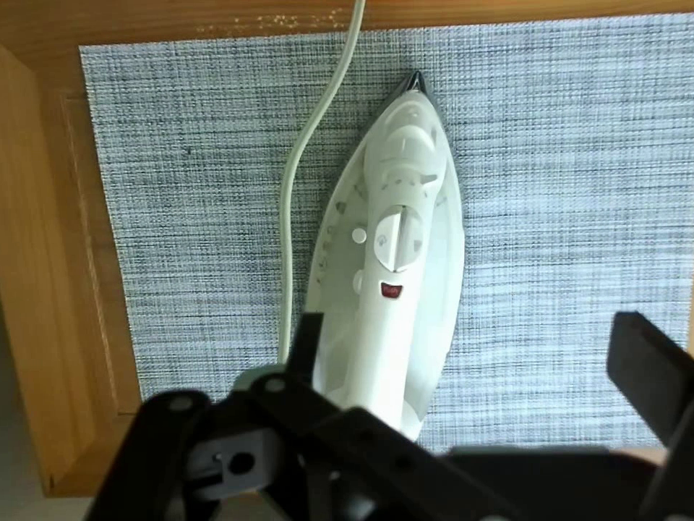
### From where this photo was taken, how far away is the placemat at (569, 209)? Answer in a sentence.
Relative to the camera, the placemat at (569, 209) sits at a depth of 391 mm.

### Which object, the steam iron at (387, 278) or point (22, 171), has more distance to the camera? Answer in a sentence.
Between the steam iron at (387, 278) and point (22, 171), the one lying at greater depth is point (22, 171).

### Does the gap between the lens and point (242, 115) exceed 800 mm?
No

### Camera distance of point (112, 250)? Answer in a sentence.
Measured from the camera, point (112, 250) is 429 mm away.

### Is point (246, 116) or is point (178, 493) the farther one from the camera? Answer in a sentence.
As for point (246, 116) and point (178, 493), the farther away is point (246, 116).

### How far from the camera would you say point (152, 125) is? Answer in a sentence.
From the viewpoint of this photo, point (152, 125) is 400 mm away.

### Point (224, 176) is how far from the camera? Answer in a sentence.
From the viewpoint of this photo, point (224, 176) is 406 mm away.

